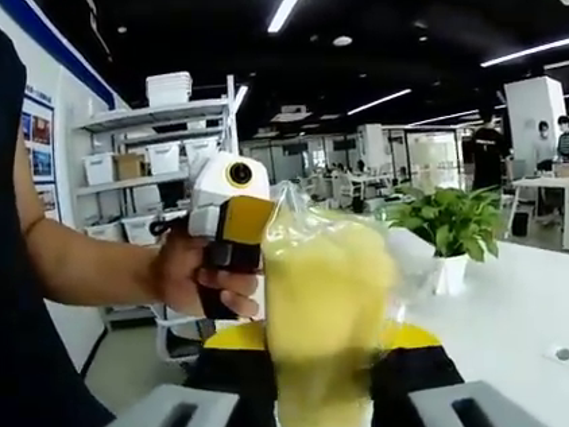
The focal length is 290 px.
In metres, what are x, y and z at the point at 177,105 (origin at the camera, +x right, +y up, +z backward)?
(-0.896, 0.853, -2.083)

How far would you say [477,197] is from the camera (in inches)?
25.60

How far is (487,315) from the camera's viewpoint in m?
0.546

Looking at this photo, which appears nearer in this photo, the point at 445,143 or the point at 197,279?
the point at 197,279

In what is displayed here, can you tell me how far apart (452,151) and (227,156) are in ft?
18.518

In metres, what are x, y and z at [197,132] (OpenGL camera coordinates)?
(-0.950, 0.846, -2.865)

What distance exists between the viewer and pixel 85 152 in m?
2.294

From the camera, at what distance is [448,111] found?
4.886 meters

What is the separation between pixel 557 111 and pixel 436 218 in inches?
213.81

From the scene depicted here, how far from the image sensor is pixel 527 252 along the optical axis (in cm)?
78.8

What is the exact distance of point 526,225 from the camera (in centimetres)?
257.8

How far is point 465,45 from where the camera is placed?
2821 mm

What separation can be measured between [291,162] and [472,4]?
15.131ft

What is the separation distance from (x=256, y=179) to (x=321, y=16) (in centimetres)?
315.8

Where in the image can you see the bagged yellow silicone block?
(318,323)

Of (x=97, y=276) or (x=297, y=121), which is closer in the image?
(x=97, y=276)

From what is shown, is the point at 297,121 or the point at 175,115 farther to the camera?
the point at 297,121

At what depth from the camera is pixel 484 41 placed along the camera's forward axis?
8.455 feet
